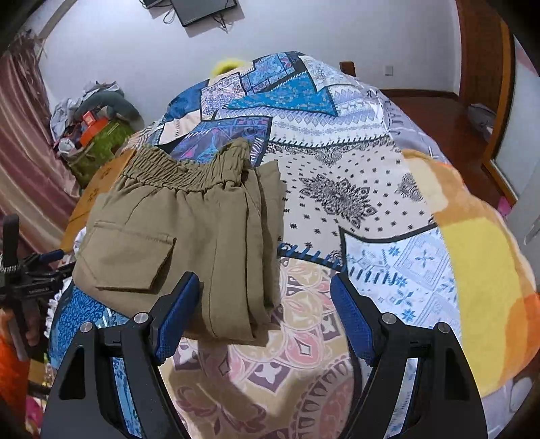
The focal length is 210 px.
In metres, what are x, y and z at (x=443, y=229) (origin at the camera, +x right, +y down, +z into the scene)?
(0.196, 0.006, 0.165)

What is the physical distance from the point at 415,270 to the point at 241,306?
17.0cm

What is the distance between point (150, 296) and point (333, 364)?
4.92 inches

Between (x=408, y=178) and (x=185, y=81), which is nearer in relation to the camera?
(x=408, y=178)

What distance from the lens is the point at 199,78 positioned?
124.6 cm

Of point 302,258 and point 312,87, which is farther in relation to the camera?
point 312,87

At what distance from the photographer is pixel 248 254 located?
0.13 meters

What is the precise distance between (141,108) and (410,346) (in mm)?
2014

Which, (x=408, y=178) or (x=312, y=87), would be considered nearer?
(x=408, y=178)

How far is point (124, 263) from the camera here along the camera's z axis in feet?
0.42

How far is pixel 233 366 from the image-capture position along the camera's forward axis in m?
0.10

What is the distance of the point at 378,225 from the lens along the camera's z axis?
0.722 ft

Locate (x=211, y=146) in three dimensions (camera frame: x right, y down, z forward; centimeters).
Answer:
(-9.9, -14.5, 36.1)

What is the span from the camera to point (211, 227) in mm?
150

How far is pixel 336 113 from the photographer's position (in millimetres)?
402

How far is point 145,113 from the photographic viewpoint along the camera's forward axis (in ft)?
4.63

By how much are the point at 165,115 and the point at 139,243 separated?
0.79 m

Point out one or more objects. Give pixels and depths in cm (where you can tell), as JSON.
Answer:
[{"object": "orange-yellow blanket", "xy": [479, 270]}, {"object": "flap pocket", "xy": [132, 257], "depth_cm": 13.2}]
